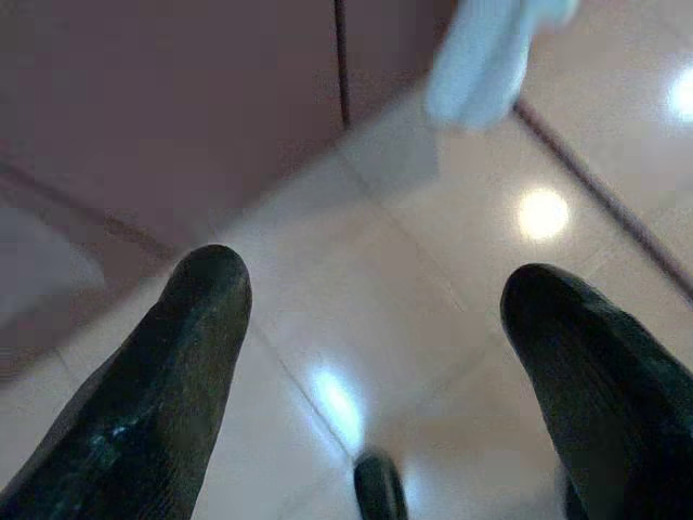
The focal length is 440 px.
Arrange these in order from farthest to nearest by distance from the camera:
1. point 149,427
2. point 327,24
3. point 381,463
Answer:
point 381,463 > point 327,24 > point 149,427

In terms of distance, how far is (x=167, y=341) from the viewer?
67mm

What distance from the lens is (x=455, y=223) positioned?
2.430 ft

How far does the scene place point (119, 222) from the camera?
561 mm

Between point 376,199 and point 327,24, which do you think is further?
point 376,199

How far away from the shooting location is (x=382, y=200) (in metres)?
0.761

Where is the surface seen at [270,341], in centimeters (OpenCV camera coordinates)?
(-13.1, 13.5, 71.9)

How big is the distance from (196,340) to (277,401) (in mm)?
670

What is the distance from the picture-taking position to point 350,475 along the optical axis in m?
0.673

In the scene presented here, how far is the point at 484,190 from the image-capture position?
0.749 m

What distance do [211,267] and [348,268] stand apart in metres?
0.646

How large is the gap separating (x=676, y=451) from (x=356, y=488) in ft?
2.243

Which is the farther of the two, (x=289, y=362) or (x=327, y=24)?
(x=289, y=362)

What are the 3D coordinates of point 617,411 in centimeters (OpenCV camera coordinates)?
(4.0, 2.2, 6.4)

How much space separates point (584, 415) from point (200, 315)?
6.7cm

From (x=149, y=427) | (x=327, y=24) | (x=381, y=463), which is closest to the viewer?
(x=149, y=427)

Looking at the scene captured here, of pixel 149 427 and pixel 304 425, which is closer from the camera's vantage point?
pixel 149 427

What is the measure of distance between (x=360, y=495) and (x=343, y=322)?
260 mm

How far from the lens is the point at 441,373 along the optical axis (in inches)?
27.19

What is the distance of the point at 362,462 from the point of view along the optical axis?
67.0cm

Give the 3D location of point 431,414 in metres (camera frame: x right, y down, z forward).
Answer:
(0.128, 0.241, 0.681)

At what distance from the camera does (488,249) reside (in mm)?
725

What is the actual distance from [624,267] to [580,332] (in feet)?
2.453
